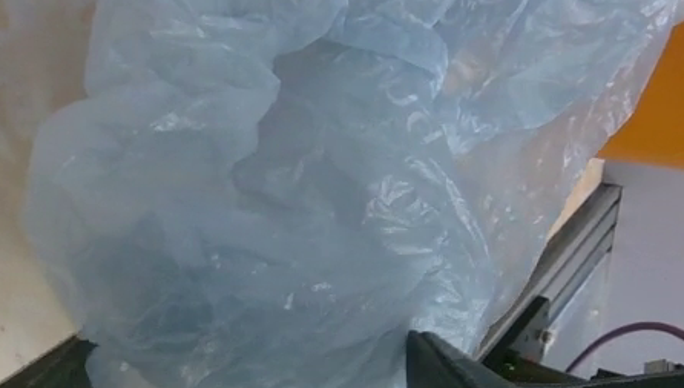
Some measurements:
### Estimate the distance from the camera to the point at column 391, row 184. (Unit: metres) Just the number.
0.146

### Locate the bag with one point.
column 282, row 200

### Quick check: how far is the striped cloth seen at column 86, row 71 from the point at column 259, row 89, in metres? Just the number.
Not in view

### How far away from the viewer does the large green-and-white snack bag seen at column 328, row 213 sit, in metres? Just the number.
Not in the image

